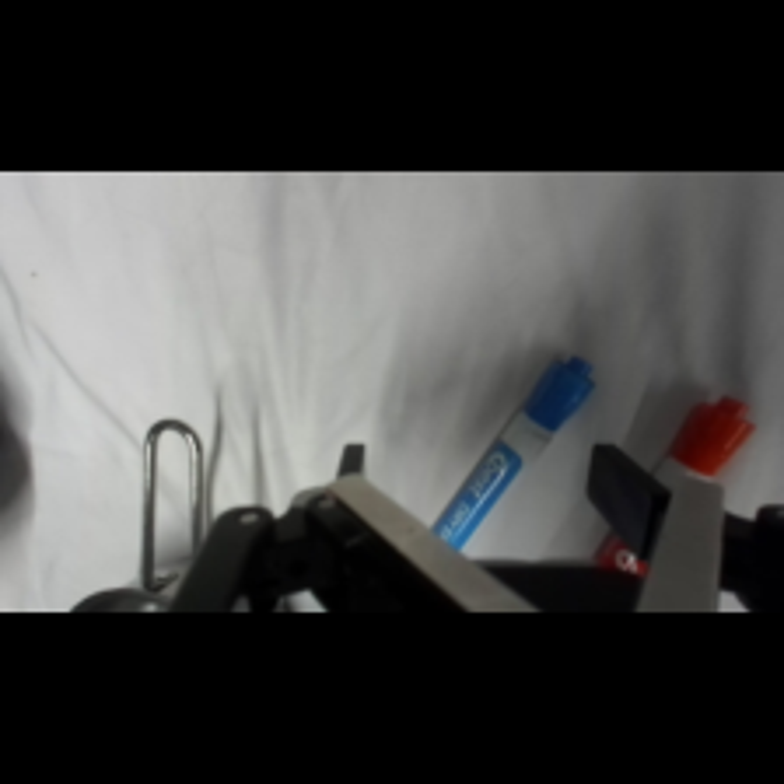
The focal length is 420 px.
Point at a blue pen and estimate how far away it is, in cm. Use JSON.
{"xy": [519, 446], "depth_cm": 17.1}
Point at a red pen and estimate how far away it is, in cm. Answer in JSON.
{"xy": [712, 432], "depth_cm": 15.2}
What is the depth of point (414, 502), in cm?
19.3
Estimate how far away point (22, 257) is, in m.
0.217
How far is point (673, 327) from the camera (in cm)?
15.5
